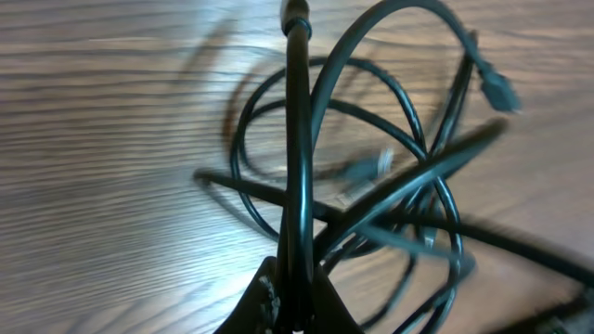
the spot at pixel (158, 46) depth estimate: 15.8 cm
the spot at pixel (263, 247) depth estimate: 22.6 cm
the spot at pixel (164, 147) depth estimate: 17.7 cm
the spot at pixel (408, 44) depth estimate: 20.9 cm
